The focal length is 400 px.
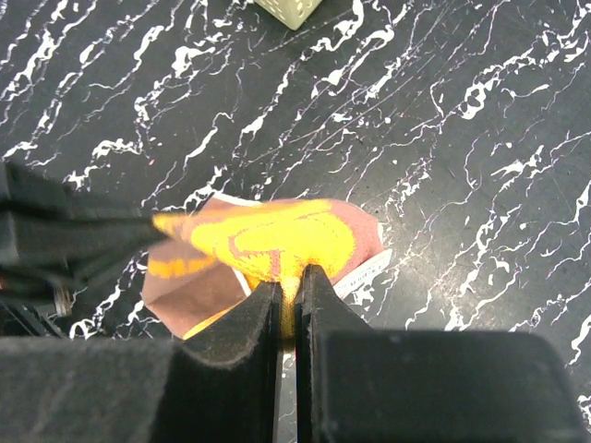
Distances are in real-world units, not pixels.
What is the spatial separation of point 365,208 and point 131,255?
257 millimetres

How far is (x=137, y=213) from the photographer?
0.274m

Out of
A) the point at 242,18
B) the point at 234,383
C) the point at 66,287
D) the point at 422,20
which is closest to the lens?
the point at 234,383

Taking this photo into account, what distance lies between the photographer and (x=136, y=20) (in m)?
0.511

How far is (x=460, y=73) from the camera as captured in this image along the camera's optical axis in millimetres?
443

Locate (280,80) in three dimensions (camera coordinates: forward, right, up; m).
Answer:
(0.476, -0.017, 0.166)

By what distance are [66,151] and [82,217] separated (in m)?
0.325

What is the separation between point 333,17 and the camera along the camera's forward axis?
1.544 ft

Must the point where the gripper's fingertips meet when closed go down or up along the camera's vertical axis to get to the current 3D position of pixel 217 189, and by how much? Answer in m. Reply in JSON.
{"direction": "up", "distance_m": 0.056}

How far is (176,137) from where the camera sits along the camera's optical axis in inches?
19.39

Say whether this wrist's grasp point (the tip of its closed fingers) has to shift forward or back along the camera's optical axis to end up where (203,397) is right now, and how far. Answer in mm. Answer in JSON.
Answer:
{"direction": "back", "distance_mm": 101}

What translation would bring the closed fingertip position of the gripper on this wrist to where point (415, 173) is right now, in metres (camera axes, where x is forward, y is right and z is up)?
(0.295, 0.135, 0.073)

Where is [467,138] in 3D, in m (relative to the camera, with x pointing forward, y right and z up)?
(0.437, 0.192, 0.092)

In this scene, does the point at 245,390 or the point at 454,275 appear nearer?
the point at 245,390

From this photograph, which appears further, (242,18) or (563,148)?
(242,18)

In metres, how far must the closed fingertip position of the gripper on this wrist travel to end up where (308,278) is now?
0.026

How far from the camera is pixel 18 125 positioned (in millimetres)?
529

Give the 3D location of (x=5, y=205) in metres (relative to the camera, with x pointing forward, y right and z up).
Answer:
(0.212, -0.149, 0.008)

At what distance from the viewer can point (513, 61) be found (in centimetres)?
43.4

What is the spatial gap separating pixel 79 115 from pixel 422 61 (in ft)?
1.390

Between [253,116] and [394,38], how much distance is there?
0.187 m

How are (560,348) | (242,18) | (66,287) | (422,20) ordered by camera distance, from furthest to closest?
(242,18) > (422,20) > (560,348) > (66,287)

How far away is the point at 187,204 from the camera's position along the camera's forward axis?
0.484m

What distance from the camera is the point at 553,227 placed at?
1.365 feet

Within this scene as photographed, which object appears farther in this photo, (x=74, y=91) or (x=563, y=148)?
(x=74, y=91)

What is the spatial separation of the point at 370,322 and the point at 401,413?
43.0 centimetres

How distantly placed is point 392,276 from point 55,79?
487 millimetres
